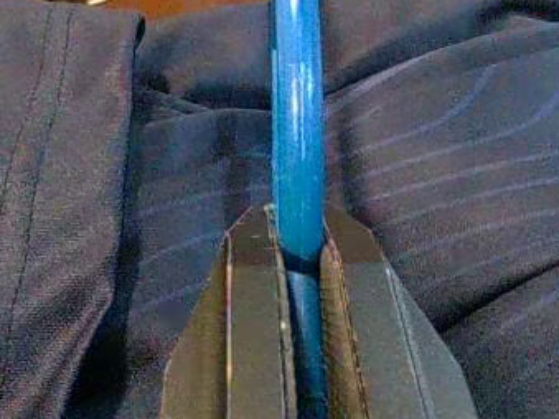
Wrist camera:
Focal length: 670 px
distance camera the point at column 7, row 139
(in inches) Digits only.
5.8
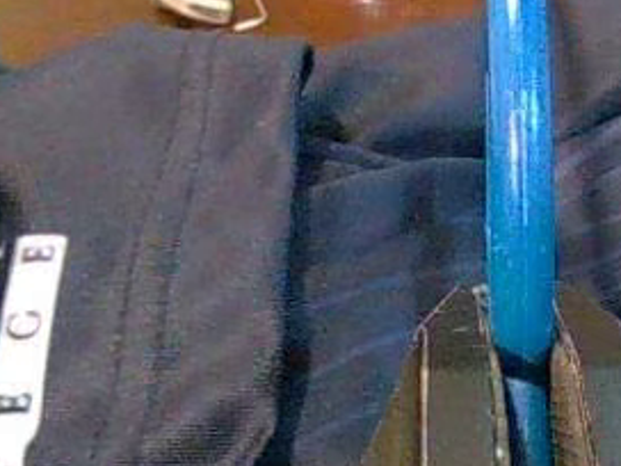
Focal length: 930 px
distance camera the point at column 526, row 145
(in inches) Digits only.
3.5
